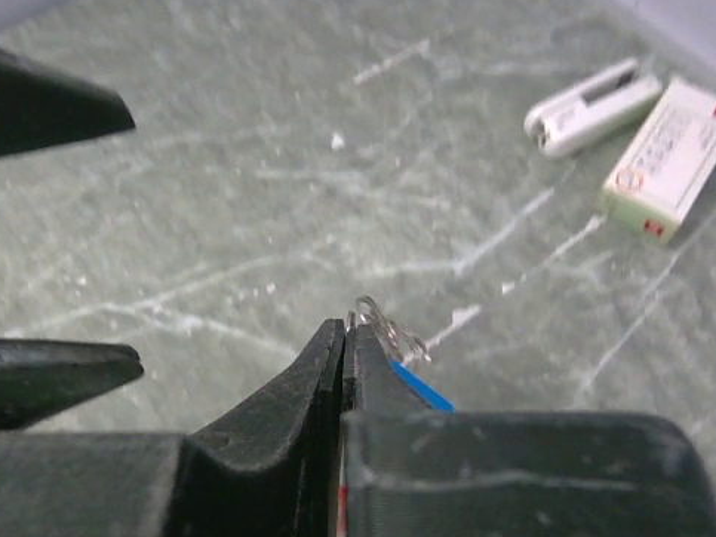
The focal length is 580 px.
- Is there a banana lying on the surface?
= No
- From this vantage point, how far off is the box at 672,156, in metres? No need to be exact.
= 0.39
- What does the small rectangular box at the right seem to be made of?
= Thin cardboard
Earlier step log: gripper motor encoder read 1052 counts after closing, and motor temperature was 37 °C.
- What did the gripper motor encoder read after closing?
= The gripper motor encoder read 1052 counts after closing.
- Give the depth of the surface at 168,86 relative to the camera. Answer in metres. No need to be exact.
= 0.52
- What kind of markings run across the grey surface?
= Pale, marble-like veins and specks
